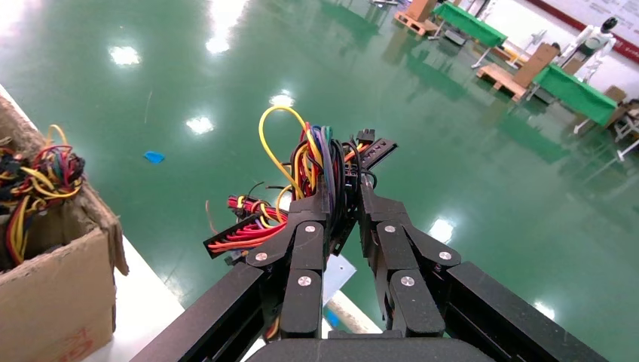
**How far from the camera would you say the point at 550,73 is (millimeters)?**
3356 mm

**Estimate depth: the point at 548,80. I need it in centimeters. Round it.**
340 cm

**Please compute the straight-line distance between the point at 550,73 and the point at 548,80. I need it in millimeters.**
72 mm

